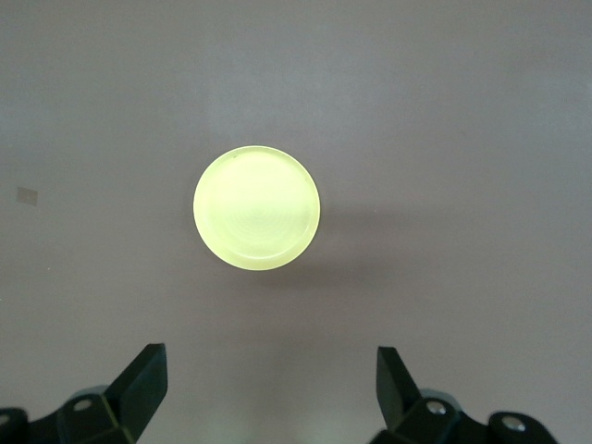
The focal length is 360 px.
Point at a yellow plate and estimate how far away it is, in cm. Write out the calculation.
Pixel: (255, 201)
Endpoints: (193, 208), (319, 208)
Size in the image = 319 - 193 = 126 px
Actual size ≈ 18.7 cm
Depth = focal length × actual size / size in the image = 360 × 18.7 / 126 = 53.4 cm
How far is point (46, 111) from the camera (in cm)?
51.5
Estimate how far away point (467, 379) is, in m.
0.60
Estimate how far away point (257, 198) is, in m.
0.54
